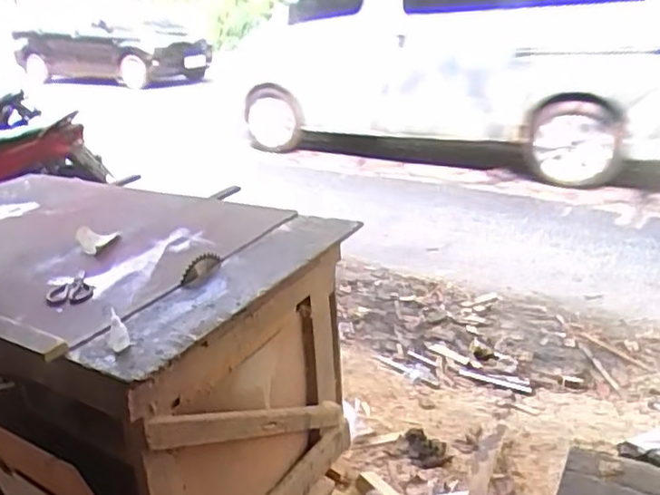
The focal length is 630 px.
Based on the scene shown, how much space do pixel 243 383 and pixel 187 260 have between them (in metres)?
0.343

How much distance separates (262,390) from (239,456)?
0.166 m

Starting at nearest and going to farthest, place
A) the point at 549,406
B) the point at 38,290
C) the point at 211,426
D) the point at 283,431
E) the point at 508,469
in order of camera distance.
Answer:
the point at 211,426
the point at 38,290
the point at 283,431
the point at 508,469
the point at 549,406

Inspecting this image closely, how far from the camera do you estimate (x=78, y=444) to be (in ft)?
4.331

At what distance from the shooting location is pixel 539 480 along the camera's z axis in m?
2.079

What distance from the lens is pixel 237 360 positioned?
141.8 cm

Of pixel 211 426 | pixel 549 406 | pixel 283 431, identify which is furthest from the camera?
pixel 549 406

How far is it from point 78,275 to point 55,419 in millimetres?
366

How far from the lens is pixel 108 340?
1.188 m

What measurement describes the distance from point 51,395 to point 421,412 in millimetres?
1555

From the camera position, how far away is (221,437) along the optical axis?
1352mm

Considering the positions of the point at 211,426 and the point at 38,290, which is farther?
the point at 38,290

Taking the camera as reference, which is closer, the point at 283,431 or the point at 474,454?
the point at 283,431

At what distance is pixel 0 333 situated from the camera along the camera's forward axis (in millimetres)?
1207

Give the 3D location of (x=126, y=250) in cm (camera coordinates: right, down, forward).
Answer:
(-55.6, 0.9, 169.3)

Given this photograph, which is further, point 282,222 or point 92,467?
point 282,222

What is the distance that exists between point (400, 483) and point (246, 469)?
0.680 m

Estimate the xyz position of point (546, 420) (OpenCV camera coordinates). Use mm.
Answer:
(792, 636, 2384)

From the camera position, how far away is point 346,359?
2879 mm

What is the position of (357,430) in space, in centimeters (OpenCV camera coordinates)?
(10.0, 66.9, 232.7)

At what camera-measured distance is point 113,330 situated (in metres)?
1.191

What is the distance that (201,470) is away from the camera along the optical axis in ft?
4.358

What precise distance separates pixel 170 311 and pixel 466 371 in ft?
6.000
